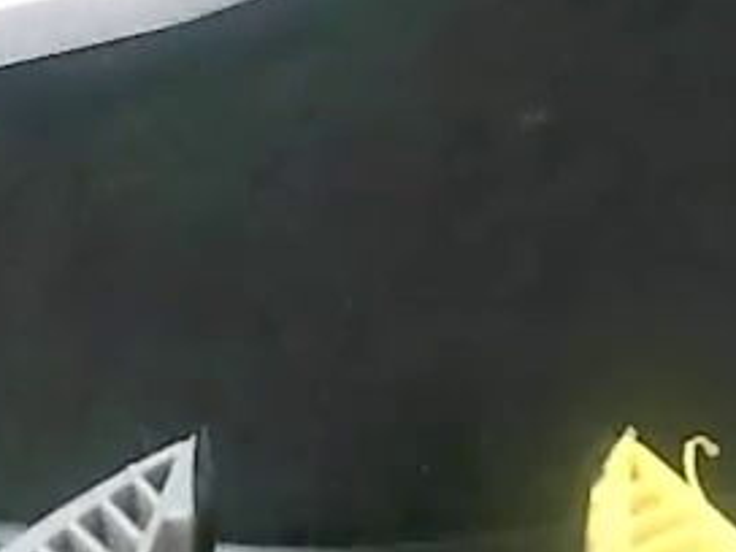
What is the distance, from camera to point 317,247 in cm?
17.7

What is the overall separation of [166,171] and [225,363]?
1.17 inches

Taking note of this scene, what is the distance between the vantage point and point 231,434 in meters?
0.171

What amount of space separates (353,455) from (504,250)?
37 millimetres

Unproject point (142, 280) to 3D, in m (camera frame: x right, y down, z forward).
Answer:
(-0.032, 0.001, 0.175)

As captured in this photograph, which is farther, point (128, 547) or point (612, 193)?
point (612, 193)

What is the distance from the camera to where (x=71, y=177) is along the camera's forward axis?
17.8 centimetres

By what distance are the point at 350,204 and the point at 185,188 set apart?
24 millimetres

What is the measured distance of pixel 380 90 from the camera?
0.599 feet

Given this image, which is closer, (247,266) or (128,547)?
(128,547)

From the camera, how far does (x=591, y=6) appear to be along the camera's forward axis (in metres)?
0.187

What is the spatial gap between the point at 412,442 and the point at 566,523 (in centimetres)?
2.3

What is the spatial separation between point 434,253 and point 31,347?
2.32 inches

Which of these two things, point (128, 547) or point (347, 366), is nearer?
point (128, 547)

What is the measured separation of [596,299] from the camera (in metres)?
0.177

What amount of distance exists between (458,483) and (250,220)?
48mm

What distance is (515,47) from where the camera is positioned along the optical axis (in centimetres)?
18.5

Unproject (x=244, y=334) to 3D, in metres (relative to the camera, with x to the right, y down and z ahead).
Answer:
(-0.017, 0.008, 0.174)

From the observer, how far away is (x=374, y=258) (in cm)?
17.7

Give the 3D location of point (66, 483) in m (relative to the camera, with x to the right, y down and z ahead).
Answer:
(-0.042, 0.028, 0.168)

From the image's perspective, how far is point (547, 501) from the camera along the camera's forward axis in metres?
0.170
